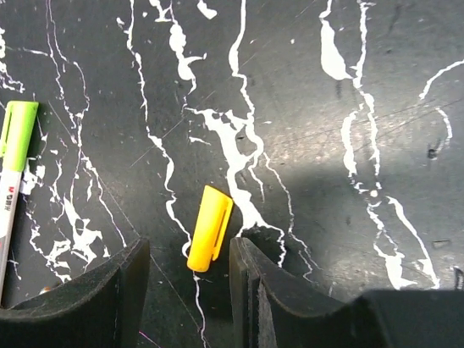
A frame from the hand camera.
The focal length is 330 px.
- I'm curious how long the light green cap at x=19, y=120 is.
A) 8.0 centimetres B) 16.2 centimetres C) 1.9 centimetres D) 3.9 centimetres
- D) 3.9 centimetres
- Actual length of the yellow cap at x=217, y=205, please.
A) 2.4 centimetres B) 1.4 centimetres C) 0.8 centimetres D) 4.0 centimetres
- D) 4.0 centimetres
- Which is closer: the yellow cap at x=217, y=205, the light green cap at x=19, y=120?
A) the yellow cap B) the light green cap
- A) the yellow cap
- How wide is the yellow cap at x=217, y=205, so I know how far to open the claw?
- 1.5 centimetres
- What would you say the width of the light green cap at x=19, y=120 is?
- 1.6 centimetres
